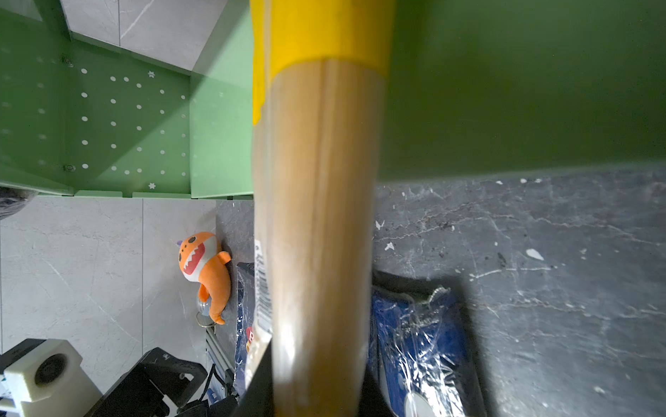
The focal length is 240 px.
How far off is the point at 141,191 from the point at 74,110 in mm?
122

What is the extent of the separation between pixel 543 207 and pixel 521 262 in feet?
0.121

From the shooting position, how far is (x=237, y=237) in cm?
55.9

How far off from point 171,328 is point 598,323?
893 millimetres

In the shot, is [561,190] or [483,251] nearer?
[561,190]

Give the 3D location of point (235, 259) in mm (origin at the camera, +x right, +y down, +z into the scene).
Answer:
(-246, 118, 574)

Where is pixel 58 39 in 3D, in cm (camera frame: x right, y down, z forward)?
(-34.4, -19.8, 27.4)

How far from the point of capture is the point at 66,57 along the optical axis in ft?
0.937

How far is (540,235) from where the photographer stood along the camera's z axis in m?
0.167

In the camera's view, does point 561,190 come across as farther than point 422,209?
No

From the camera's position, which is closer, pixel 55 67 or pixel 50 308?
pixel 55 67

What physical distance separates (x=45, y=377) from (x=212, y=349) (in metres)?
0.603

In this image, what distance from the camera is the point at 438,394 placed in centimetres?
18.7

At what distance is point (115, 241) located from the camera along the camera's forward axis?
59.3cm

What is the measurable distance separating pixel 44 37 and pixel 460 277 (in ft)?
1.685

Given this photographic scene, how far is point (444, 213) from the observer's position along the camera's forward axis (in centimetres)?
21.2

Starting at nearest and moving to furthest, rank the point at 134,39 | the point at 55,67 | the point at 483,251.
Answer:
the point at 483,251 → the point at 55,67 → the point at 134,39

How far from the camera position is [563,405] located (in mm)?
160

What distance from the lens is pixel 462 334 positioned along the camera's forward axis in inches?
7.34

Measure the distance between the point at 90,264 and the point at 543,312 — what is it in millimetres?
857

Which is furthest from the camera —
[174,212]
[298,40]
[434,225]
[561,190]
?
[174,212]

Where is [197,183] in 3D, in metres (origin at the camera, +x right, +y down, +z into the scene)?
(-0.212, -0.037, 0.355)

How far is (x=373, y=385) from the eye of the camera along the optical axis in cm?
6.9
